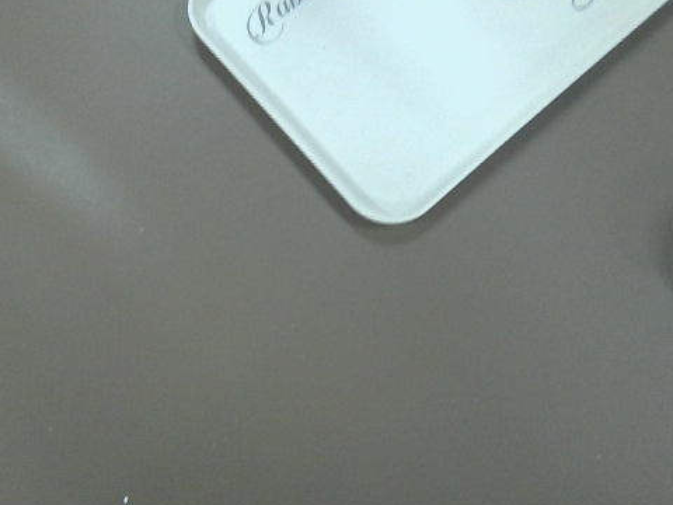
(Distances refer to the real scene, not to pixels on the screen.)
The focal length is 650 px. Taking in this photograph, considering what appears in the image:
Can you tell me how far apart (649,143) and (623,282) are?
0.298ft

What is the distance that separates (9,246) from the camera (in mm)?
382

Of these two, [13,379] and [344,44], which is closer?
[13,379]

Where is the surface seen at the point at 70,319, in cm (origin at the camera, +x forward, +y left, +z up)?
(37.2, 15.2, -3.8)

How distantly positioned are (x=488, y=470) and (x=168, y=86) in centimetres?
29.6

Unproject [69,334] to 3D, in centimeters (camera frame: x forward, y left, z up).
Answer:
(37.1, 15.2, -4.7)

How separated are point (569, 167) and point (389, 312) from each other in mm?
143

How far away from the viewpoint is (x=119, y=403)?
1.189ft

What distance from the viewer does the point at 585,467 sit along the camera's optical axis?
35.9 cm

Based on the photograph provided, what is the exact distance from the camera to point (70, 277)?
378 millimetres

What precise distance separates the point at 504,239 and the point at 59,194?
0.266 meters

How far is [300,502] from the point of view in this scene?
13.87 inches

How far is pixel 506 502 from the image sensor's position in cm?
35.4

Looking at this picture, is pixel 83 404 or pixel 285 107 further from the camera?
pixel 285 107

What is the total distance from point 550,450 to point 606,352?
0.214 ft

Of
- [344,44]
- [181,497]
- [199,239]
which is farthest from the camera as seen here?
[344,44]

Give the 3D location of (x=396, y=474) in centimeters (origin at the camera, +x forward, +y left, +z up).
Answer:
(35.7, -3.3, -12.2)

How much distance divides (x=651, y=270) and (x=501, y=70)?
152 mm

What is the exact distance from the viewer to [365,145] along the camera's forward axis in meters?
0.399

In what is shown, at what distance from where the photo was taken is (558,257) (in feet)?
1.267

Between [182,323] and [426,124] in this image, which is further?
[426,124]

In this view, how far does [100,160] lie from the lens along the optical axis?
0.395m

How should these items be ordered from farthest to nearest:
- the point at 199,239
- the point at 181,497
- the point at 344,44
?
the point at 344,44
the point at 199,239
the point at 181,497
